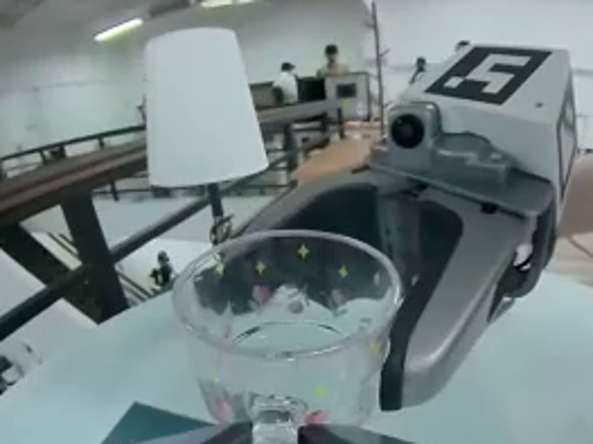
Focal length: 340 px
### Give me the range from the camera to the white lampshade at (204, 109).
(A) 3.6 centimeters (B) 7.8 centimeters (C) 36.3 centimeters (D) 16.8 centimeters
C

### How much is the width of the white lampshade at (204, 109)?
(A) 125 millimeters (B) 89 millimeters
A

